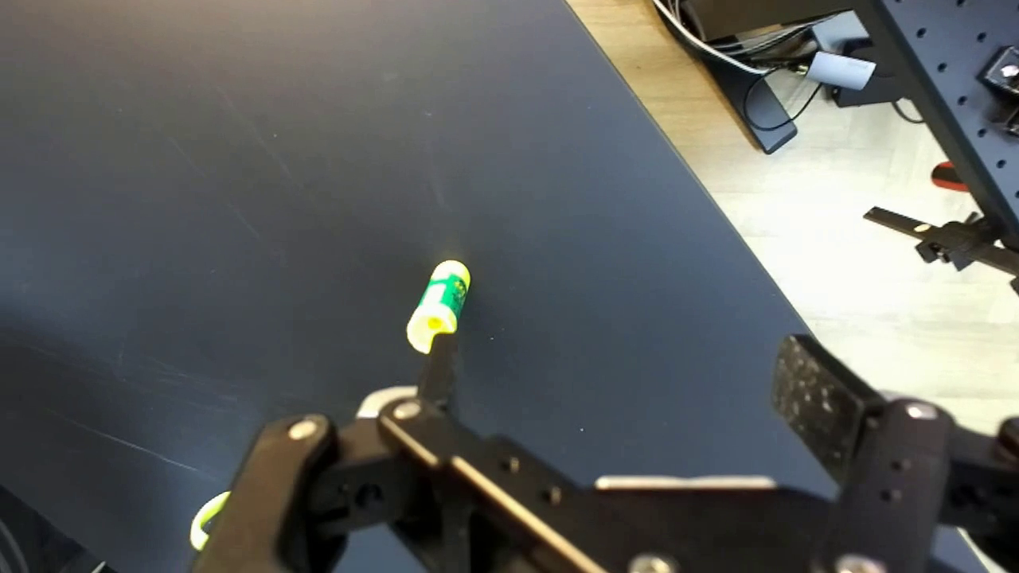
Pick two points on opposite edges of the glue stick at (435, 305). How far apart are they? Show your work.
Physical span ≈ 3.0 cm
Opposite edges: (421, 298), (459, 316)
Apparent span = √((459 - 421)² + (316 - 298)²) = 42 px
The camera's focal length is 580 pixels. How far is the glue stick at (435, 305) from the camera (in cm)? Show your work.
Depth = focal length × physical span / apparent span = 580 × 3.0 / 42 = 41.4 cm
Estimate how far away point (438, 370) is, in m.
0.14
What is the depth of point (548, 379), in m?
0.52
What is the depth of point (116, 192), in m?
0.47
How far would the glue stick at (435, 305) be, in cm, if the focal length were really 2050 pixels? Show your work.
Depth = focal length × physical span / apparent span = 2050 × 3.0 / 42 = 146.4 cm
